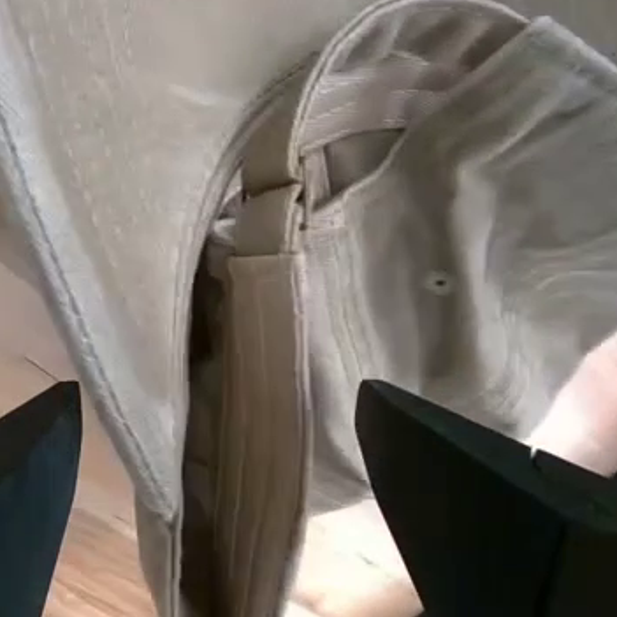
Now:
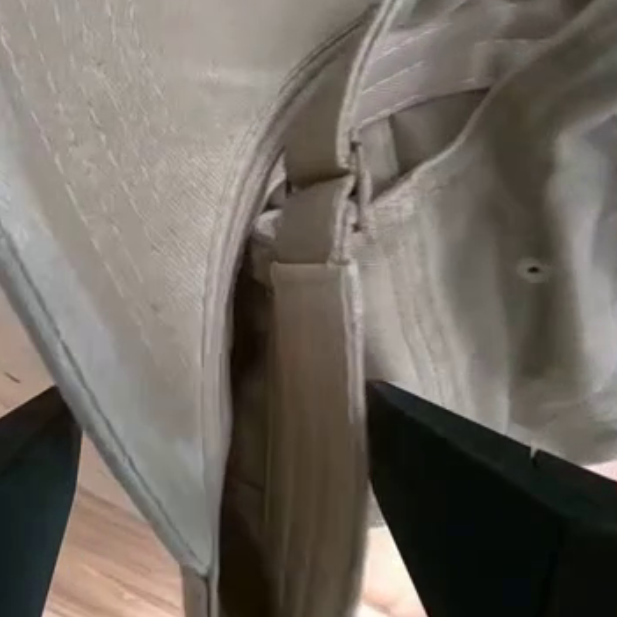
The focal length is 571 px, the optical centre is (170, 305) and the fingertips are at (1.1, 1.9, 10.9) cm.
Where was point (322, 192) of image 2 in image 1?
[273, 197]
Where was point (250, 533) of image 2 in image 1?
[203, 507]
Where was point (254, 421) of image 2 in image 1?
[205, 403]
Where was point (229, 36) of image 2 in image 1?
[202, 64]
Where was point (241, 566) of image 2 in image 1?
[195, 538]
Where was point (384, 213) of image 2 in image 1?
[319, 225]
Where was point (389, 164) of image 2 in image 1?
[323, 185]
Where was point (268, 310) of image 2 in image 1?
[222, 301]
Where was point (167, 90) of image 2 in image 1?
[152, 102]
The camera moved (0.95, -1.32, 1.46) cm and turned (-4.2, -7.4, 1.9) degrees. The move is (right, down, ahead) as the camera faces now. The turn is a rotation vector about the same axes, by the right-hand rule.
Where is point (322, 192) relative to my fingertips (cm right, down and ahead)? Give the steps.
Match in image 1: (273, 197)
Lens distortion: small
With the camera's turn undone = (273, 197) rotated by (4.2, 7.4, -1.9) degrees = (349, 144)
Shift in y = 144 - 192 = -48 px
Pixels from centre = 144 - 305 = -161 px
Depth = (focal length · move down - pixels from centre · move ahead) / shift = (571 · (-1.32) - (-161) · 1.46) / (-48) = (-753.72 - (-235.06)) / (-48) = -518.66 / (-48) = 10.8 cm
Right of the camera = (x - centre x) · depth / focal length = (322 - 170) · 10.8 / 571 = 2.9 cm
Down from the camera = (y - centre y) · depth / focal length = (192 - 305) · 10.8 / 571 = -2.1 cm
From the fingertips = (right, down, depth) - fingertips = (2.9, -2.1, 10.8) - (1.1, 1.9, 10.9) = (1.8, -4.0, -0.1) cm
If I closed now, would that point be between the fingertips? no
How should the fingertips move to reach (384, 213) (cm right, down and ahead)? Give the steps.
Match in image 1: (319, 225)
Lens distortion: small
With the camera's turn undone = (319, 225) rotated by (4.2, 7.4, -1.9) degrees = (400, 171)
Shift in y = 171 - 213 = -42 px
Pixels from centre = 171 - 305 = -134 px
Depth = (focal length · move down - pixels from centre · move ahead) / shift = (571 · (-1.32) - (-134) · 1.46) / (-42) = (-753.72 - (-195.64)) / (-42) = -558.08 / (-42) = 13.3 cm
Right of the camera = (x - centre x) · depth / focal length = (384 - 170) · 13.3 / 571 = 5.0 cm
Down from the camera = (y - centre y) · depth / focal length = (213 - 305) · 13.3 / 571 = -2.1 cm
From the fingertips = (right, down, depth) - fingertips = (5.0, -2.1, 13.3) - (1.1, 1.9, 10.9) = (3.9, -4.0, 2.4) cm
If I closed now, would that point be between the fingertips? no
